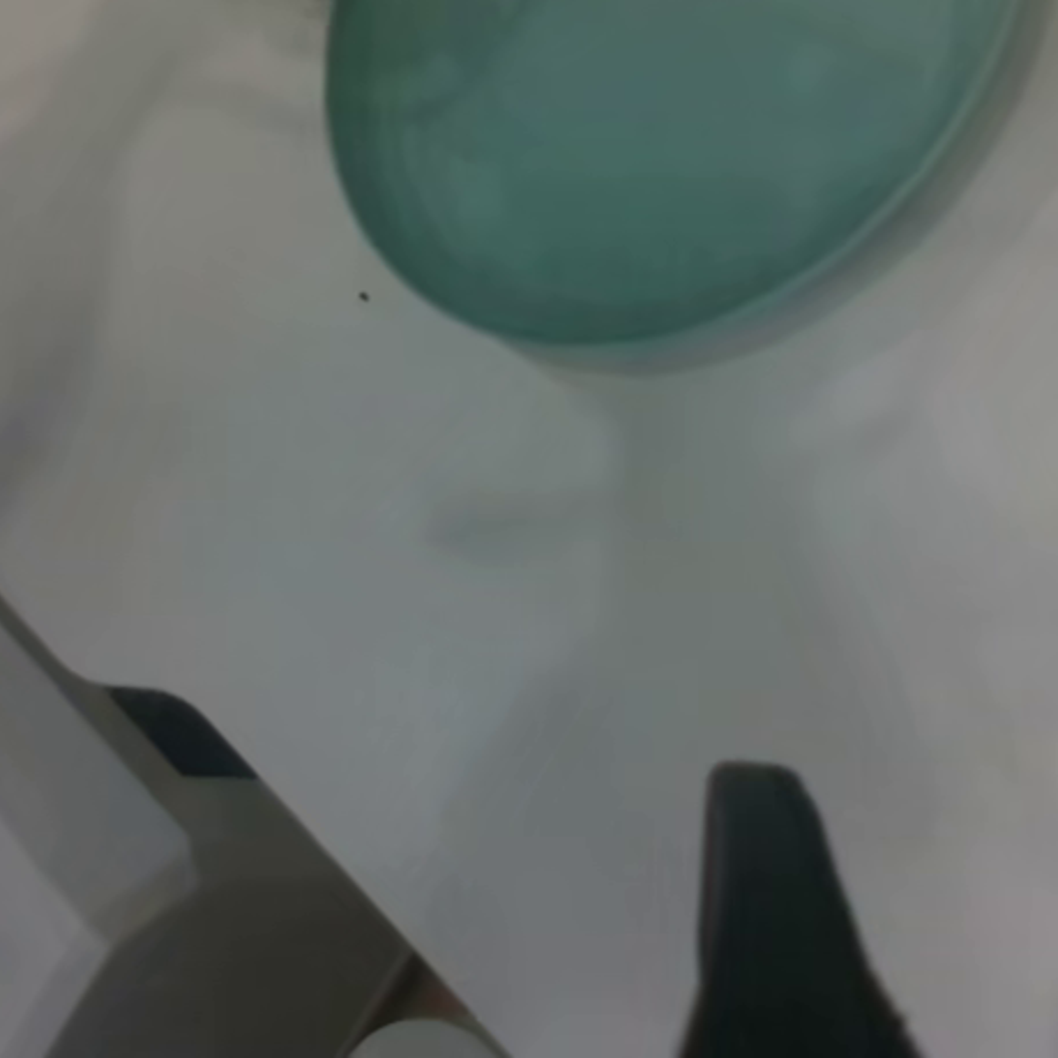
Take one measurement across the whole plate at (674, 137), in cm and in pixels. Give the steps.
True size ≈ 17.4 cm
Opposite edges: (333, 156), (948, 156)
Size in the image = 948 - 333 = 615 px
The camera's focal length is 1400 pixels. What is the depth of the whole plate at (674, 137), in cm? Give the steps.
Distance = focal length * true size / size in the image = 1400 * 17.4 / 615 = 39.6 cm
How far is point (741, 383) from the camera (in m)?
0.361
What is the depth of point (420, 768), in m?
0.391
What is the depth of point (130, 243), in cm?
49.1
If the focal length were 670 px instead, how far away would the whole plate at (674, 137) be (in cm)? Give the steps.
Distance = focal length * true size / size in the image = 670 * 17.4 / 615 = 19.0 cm
